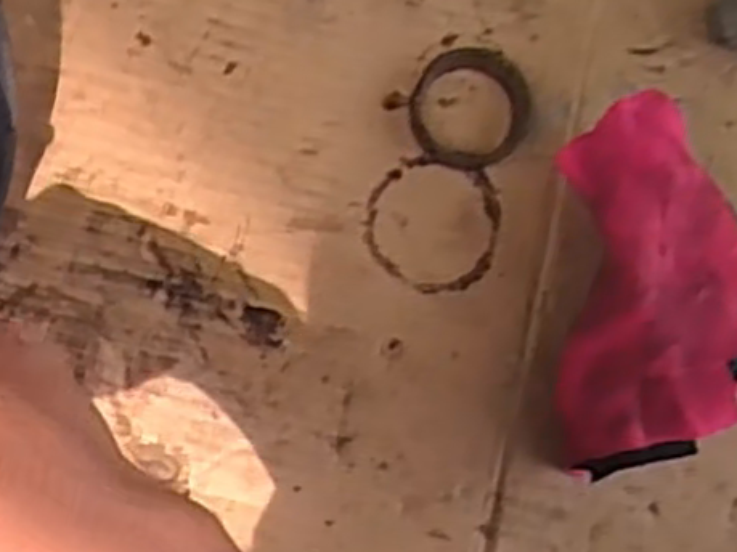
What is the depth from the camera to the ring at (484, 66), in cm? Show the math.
Edges: (408, 108), (532, 108)
Actual size across the line of sight ≈ 5.3 cm
Size in pixels = 532 − 408 = 124 px
Focal length ≈ 1100 px
Distance from the camera = focal length × actual size ÷ size in pixels = 1100 × 5.3 ÷ 124 = 47.0 cm
